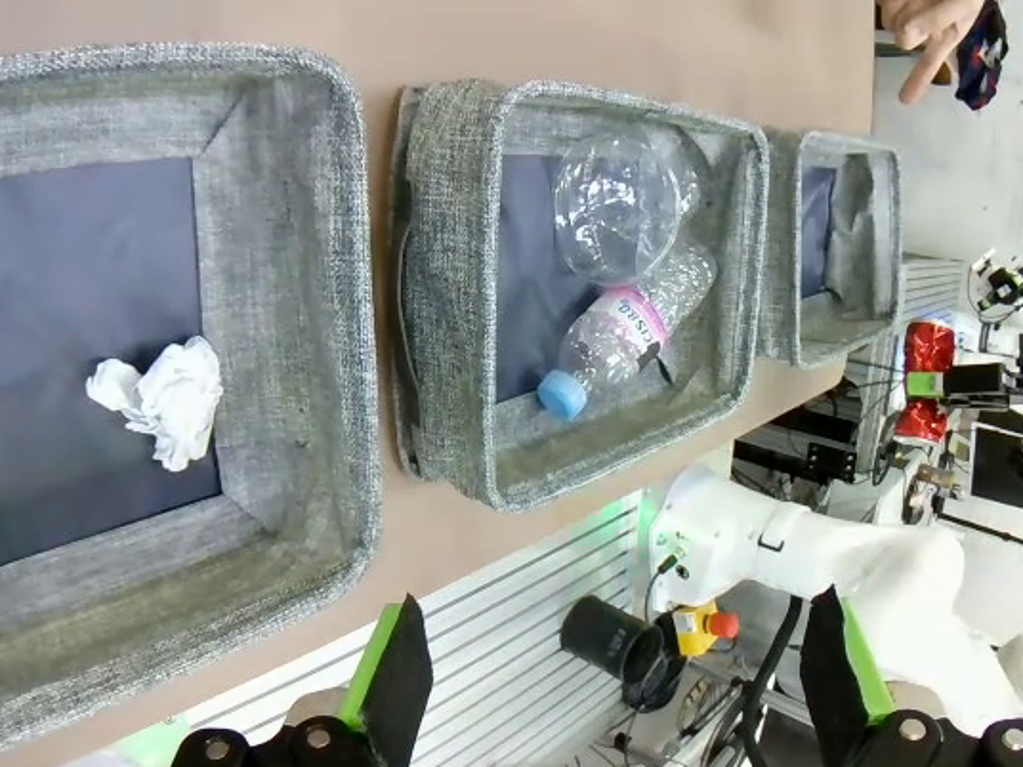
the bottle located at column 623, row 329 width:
5 centimeters.
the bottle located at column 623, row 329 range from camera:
45 centimeters.
